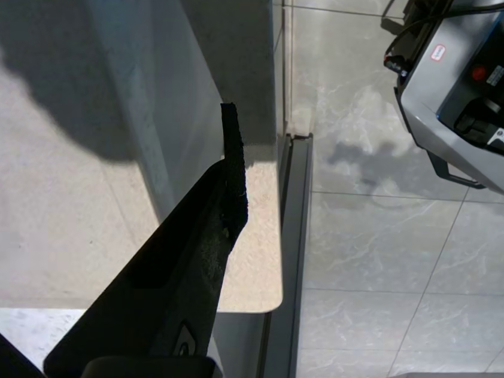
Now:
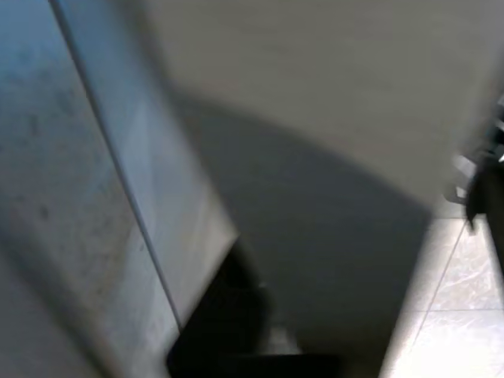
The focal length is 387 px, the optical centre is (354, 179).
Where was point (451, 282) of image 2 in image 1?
[446, 265]
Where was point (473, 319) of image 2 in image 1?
[468, 304]
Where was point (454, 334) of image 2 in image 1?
[449, 318]
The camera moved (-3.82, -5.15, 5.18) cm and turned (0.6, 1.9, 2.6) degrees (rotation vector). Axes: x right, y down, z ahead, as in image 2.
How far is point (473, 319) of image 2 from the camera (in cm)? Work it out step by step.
Same point in image 1: (468, 304)
Lens distortion: small
With the camera's turn undone = (468, 304) rotated by (-0.6, -1.9, -2.6) degrees = (460, 302)
Disparity in y = 302 − 319 = -17 px
Pixels from centre = 302 − 179 = 123 px
Depth = (focal length × move down − pixels from centre × move ahead) / disparity = (387 × (-5.15) − 123 × 5.18) / (-17) = (-1993.05 − 637.14) / (-17) = -2630.19 / (-17) = 154.7 cm
